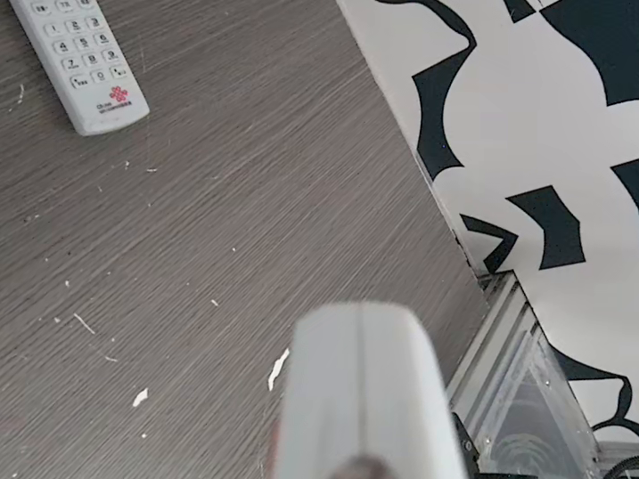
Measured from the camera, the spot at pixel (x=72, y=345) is fifteen inches away.
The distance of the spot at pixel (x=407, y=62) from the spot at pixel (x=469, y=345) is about twelve inches.
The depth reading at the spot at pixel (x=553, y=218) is twenty-six inches.
